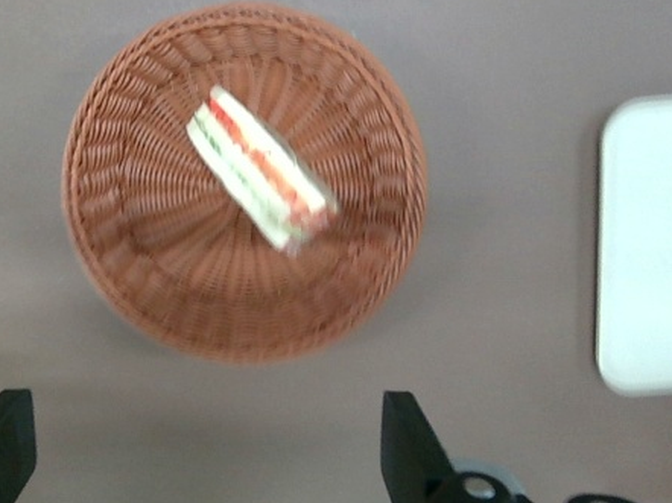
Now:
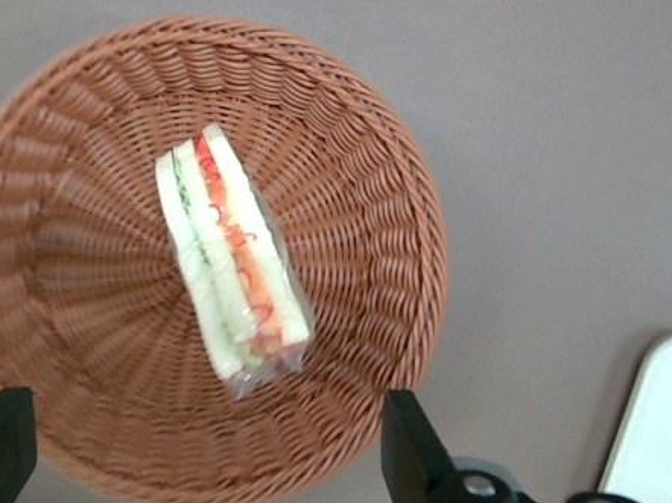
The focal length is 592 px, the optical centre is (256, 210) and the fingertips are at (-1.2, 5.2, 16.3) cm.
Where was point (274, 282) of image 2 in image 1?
[292, 176]
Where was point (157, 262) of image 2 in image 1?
[214, 198]
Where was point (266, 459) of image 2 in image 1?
[340, 304]
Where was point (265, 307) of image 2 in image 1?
[291, 194]
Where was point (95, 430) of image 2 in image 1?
[217, 326]
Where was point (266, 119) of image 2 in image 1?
[252, 67]
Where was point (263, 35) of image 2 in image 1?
[226, 11]
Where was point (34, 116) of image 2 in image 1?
[93, 129]
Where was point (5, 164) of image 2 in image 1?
[87, 169]
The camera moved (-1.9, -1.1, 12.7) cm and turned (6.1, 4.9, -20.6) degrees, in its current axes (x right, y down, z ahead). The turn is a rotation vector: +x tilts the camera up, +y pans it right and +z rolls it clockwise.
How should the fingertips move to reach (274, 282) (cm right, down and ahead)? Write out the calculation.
Same point in image 1: (292, 176)
Lens distortion: small
Corrected for the turn = (292, 176) rotated by (-6.1, -4.9, 20.6) degrees = (241, 244)
Disparity in y = 244 - 282 = -38 px
Pixels from centre = 244 - 210 = 34 px
Depth = (focal length * move down - pixels from centre * move ahead) / disparity = (592 * (-1.1) - 34 * 12.7) / (-38) = (-651.2 - 431.8) / (-38) = -1083 / (-38) = 28.5 cm
Right of the camera = (x - centre x) * depth / focal length = (274 - 256) * 28.5 / 592 = 0.9 cm
Down from the camera = (y - centre y) * depth / focal length = (282 - 210) * 28.5 / 592 = 3.5 cm
Offset = (right, down, depth) - fingertips = (0.9, 3.5, 28.5) - (-1.2, 5.2, 16.3) = (2.1, -1.7, 12.2) cm
Would the fingertips close on that exact spot? no
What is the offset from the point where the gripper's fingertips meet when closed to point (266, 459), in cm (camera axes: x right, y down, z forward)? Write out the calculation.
Same point in image 1: (340, 304)
Lens distortion: small
Corrected for the turn = (340, 304) rotated by (-6.1, -4.9, 20.6) degrees = (241, 383)
Disparity in y = 383 - 459 = -76 px
Pixels from centre = 383 - 210 = 173 px
Depth = (focal length * move down - pixels from centre * move ahead) / disparity = (592 * (-1.1) - 173 * 12.7) / (-76) = (-651.2 - 2197.1) / (-76) = -2848.3 / (-76) = 37.5 cm
Right of the camera = (x - centre x) * depth / focal length = (266 - 256) * 37.5 / 592 = 0.6 cm
Down from the camera = (y - centre y) * depth / focal length = (459 - 210) * 37.5 / 592 = 15.8 cm
Offset = (right, down, depth) - fingertips = (0.6, 15.8, 37.5) - (-1.2, 5.2, 16.3) = (1.8, 10.6, 21.2) cm
Would the fingertips close on that exact spot? no
